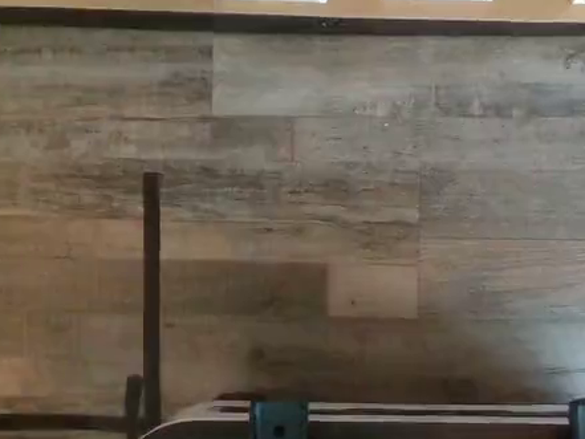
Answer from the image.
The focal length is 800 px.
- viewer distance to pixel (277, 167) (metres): 0.96
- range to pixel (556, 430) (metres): 0.61
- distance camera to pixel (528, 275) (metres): 0.92
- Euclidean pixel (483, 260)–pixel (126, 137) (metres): 0.45
